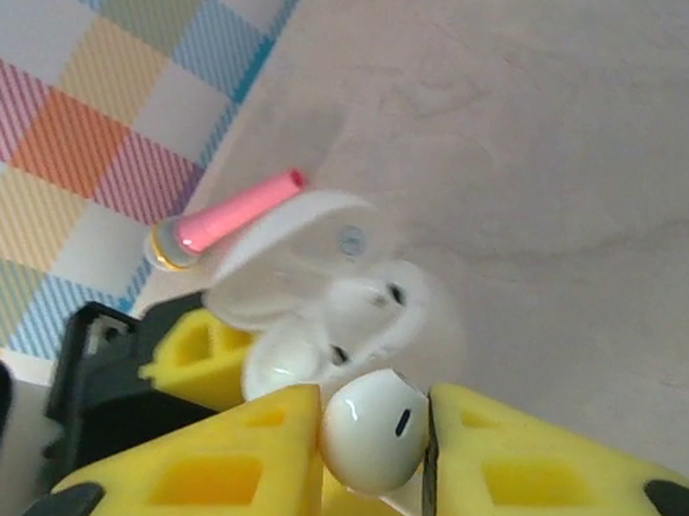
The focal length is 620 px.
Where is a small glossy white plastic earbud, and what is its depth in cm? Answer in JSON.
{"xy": [372, 420], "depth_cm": 8.0}
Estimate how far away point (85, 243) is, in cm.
66.5
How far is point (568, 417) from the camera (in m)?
0.30
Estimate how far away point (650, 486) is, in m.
0.06
